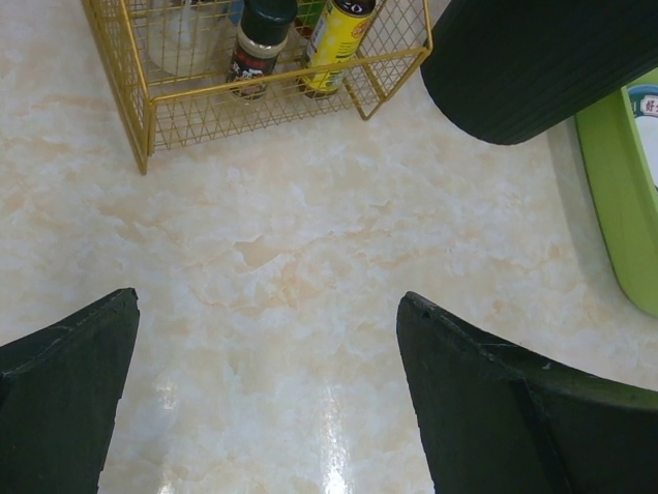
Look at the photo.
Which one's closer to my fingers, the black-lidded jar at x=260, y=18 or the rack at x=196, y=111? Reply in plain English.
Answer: It's the black-lidded jar that's closer.
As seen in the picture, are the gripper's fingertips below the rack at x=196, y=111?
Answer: Yes.
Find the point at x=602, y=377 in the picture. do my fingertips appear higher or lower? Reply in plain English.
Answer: The fingertips are higher in the picture.
